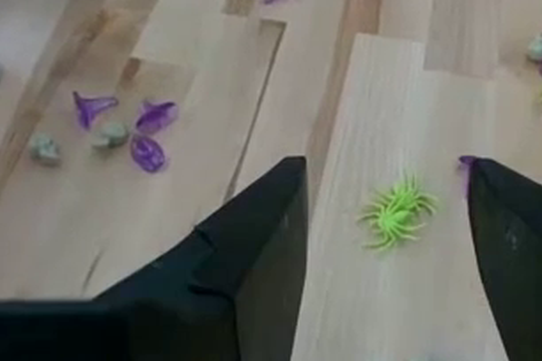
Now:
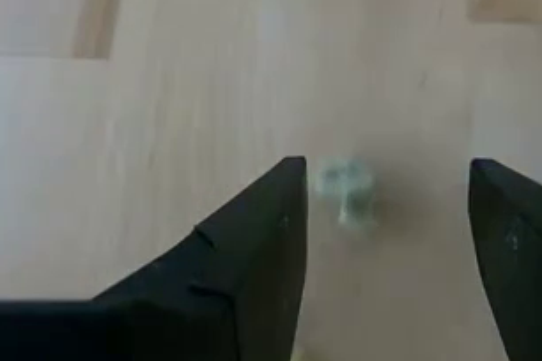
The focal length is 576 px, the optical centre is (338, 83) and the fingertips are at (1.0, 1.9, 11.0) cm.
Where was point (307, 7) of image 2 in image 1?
[407, 277]
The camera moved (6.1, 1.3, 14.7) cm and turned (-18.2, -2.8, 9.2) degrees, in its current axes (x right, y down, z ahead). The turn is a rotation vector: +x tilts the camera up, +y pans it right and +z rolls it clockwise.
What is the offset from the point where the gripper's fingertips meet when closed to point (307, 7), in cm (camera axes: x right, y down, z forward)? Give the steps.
In image 1: (407, 277)
Lens distortion: small
With the camera's turn undone = (407, 277) rotated by (18.2, 2.8, -9.2) degrees = (446, 74)
Parallax in x = 446 - 307 = 139 px
Pixels from centre = 446 - 338 = 108 px
Depth = (focal length * move right - pixels from centre * move ahead) / parallax = (576 * 6.1 - 108 * 14.7) / 139 = (3513.6 - 1587.6) / 139 = 1926 / 139 = 13.9 cm
Right of the camera = (x - centre x) * depth / focal length = (307 - 338) * 13.9 / 576 = -0.7 cm
Down from the camera = (y - centre y) * depth / focal length = (7 - 83) * 13.9 / 576 = -1.8 cm
Offset = (right, down, depth) - fingertips = (-0.7, -1.8, 13.9) - (1.0, 1.9, 11.0) = (-1.7, -3.7, 2.9) cm
Would the fingertips close on that exact spot? no
